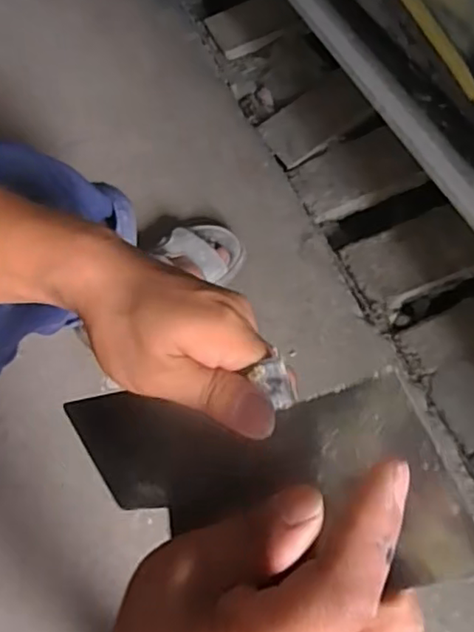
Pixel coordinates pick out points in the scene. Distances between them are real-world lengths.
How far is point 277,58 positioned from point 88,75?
36.9cm

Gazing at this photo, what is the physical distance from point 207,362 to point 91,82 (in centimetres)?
88.8

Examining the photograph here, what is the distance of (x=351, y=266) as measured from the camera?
0.954 metres

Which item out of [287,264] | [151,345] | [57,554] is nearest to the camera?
[151,345]

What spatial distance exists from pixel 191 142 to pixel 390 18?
434mm

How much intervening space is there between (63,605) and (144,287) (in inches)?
23.89

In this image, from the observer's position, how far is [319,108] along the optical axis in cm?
101.2

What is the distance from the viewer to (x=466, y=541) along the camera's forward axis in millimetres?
241

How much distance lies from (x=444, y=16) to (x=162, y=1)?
73.7 centimetres

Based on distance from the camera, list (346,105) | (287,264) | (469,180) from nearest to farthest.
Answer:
1. (469,180)
2. (287,264)
3. (346,105)

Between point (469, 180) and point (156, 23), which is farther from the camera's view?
point (156, 23)

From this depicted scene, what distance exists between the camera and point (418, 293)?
0.945m

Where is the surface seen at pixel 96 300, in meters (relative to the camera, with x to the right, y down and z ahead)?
(-0.071, -0.010, 0.290)

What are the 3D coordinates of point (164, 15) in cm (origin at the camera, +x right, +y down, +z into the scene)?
(-14.1, -60.5, 104.3)

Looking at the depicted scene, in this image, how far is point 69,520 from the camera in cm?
79.4

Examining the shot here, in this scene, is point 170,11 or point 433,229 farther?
point 170,11

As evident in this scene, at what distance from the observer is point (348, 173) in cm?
99.9

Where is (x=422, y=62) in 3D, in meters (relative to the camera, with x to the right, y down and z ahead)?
(0.208, -0.283, 0.615)

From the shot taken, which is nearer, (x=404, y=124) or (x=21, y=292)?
(x=21, y=292)

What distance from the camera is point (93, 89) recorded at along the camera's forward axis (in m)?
0.994

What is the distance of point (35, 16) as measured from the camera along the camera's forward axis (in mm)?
1031

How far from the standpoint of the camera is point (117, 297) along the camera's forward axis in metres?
0.286

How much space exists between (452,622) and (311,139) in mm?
675
